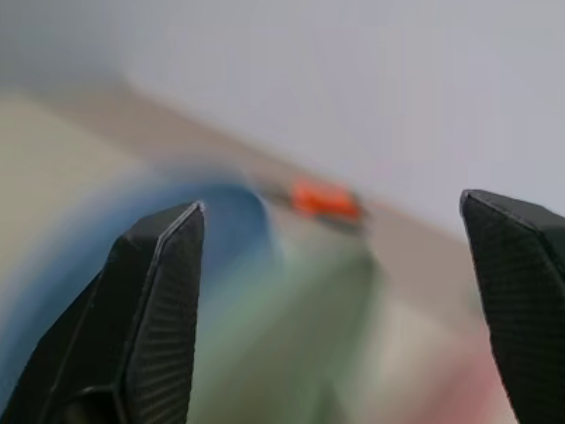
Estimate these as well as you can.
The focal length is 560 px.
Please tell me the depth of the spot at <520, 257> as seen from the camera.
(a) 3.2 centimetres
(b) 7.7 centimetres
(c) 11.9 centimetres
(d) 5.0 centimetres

b

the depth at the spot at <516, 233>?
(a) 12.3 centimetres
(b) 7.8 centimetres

b

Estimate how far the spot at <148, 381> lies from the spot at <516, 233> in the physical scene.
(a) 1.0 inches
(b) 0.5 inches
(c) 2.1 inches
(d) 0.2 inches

c

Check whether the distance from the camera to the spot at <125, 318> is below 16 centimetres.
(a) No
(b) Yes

b

